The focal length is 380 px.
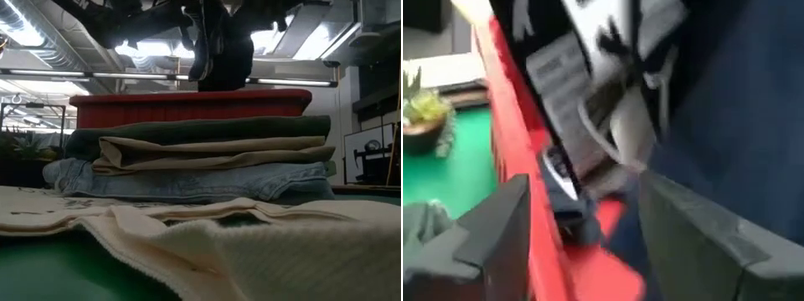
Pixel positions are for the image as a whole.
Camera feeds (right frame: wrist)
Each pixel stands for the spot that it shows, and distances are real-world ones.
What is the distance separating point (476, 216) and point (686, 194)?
48 mm

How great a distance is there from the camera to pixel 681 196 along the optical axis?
9.0cm

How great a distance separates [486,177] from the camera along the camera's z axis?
0.541 meters

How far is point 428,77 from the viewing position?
2.229ft

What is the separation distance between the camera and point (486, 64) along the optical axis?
1.242 feet

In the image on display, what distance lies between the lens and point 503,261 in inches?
2.76

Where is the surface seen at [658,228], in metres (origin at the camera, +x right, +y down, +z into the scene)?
(0.013, 0.019, 0.095)

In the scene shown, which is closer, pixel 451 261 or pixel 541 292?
pixel 451 261

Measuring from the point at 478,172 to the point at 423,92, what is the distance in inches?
5.70

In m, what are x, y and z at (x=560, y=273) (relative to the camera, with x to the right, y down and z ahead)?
(-0.026, 0.074, 0.229)

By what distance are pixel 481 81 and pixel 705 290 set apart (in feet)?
2.236

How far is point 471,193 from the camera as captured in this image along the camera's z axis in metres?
0.512

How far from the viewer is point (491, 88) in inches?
13.74

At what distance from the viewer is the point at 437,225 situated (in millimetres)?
373

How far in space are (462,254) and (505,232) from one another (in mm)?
12

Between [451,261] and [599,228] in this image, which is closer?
[451,261]

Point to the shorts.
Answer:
(638,27)

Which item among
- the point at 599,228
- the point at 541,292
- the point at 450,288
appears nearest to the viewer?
the point at 450,288
